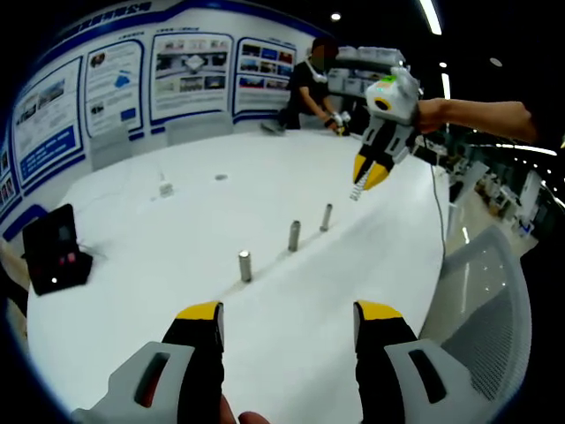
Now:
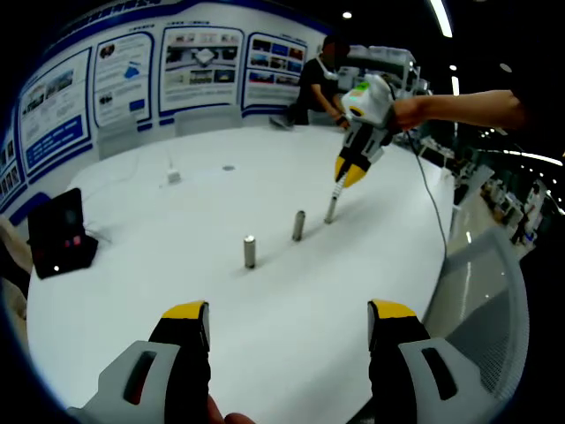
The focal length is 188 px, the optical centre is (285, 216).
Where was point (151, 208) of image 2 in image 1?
[144, 221]
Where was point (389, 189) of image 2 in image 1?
[384, 191]
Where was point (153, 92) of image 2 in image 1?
[144, 100]
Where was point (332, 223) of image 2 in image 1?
[328, 230]
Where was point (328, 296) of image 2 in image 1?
[327, 307]
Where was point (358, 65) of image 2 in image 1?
[348, 67]
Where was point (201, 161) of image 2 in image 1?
[193, 171]
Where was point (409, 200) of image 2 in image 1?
[404, 202]
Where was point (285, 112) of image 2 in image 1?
[276, 117]
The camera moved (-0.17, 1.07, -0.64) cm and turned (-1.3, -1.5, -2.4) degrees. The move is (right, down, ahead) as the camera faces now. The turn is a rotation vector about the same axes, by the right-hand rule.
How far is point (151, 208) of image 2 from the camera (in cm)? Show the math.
Match in image 1: (144, 221)
Lens distortion: too large to triangulate
Estimated depth ≈ 34.0 cm
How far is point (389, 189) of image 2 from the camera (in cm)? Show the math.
Match in image 1: (384, 191)
Lens distortion: too large to triangulate
Estimated depth ≈ 56.0 cm
